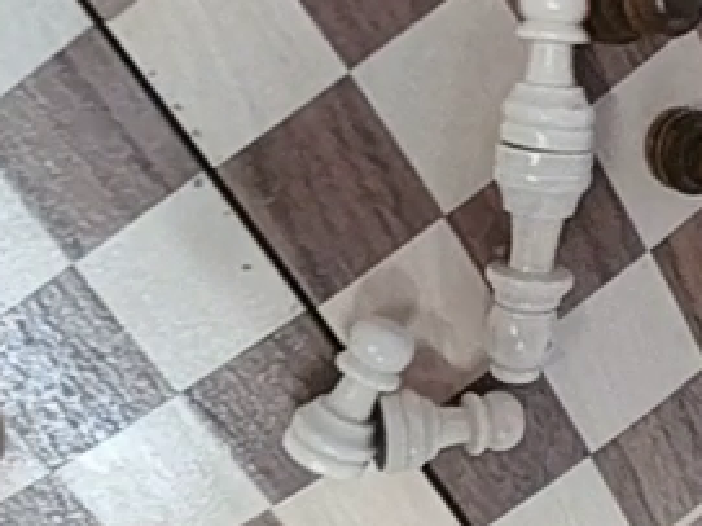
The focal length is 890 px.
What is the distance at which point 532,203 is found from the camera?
0.475 feet

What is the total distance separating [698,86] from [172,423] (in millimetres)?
116

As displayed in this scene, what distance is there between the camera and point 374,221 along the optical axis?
0.15 meters

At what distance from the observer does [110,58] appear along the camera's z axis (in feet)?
0.46

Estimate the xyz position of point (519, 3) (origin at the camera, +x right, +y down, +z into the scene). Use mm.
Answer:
(30, -44, 148)

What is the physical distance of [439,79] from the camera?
150 mm

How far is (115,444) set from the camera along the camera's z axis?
16.0 centimetres

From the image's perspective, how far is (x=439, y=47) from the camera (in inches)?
5.83

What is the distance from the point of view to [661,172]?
156mm

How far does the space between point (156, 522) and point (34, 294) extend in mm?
52

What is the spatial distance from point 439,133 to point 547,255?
2.8 centimetres

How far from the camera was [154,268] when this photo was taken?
0.15 metres

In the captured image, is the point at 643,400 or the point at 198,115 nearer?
the point at 198,115

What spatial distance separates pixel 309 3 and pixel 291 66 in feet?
0.04

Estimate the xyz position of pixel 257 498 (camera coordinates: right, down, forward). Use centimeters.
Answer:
(-1.7, 4.6, 16.8)

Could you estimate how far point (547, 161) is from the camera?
14.2 centimetres

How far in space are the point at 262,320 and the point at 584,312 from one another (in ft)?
0.20

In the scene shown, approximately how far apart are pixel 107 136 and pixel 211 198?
0.02 m

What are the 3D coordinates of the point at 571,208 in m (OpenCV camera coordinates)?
(0.037, -0.008, 0.146)

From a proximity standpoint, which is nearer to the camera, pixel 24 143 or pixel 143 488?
pixel 24 143
